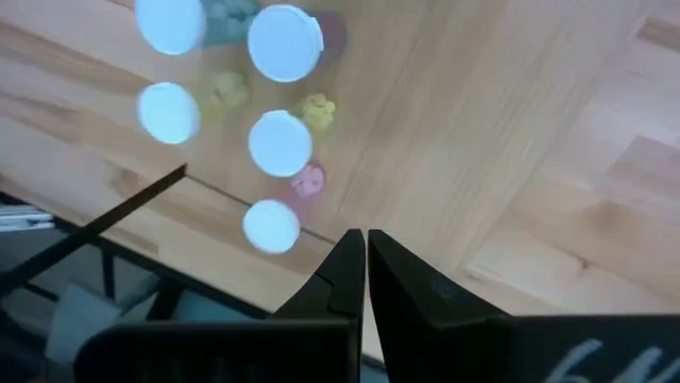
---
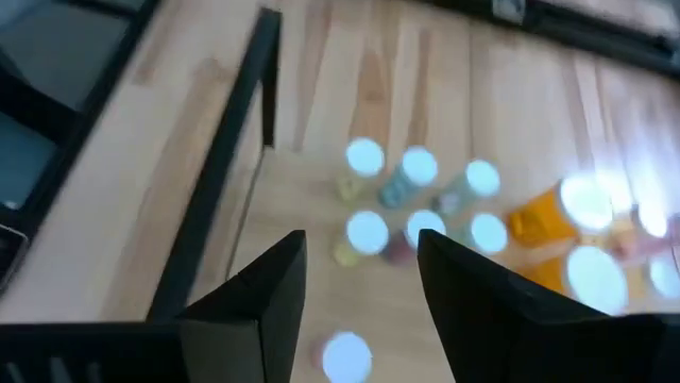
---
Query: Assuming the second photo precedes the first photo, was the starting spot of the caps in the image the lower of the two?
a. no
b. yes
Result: b
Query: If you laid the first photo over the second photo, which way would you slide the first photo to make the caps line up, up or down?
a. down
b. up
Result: a
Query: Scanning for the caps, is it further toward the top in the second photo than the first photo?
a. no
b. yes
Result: a
